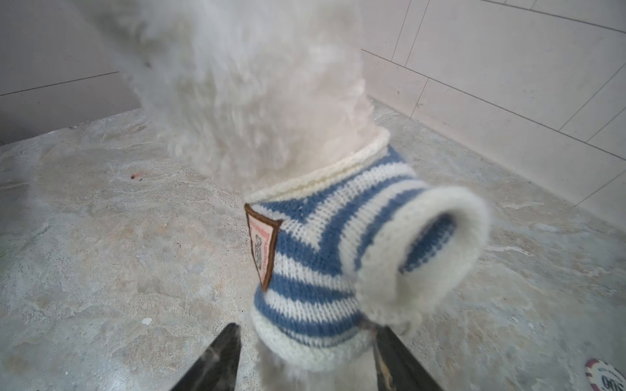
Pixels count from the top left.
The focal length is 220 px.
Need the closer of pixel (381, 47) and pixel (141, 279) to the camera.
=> pixel (141, 279)
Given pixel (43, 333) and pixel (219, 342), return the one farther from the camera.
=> pixel (43, 333)
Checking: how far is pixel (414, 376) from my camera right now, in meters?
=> 0.06
